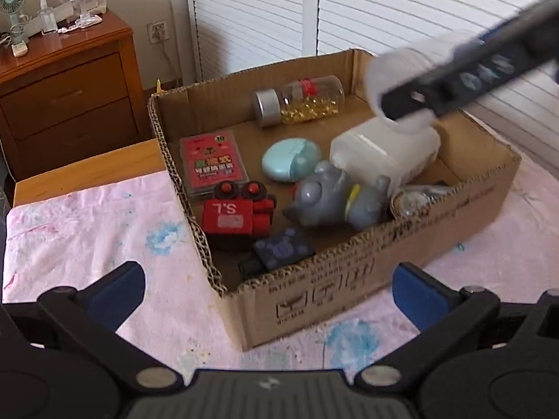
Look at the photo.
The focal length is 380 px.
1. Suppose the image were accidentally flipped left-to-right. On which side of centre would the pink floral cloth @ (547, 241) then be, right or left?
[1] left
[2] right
[1]
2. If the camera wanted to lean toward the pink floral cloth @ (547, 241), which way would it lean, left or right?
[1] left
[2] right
[2]
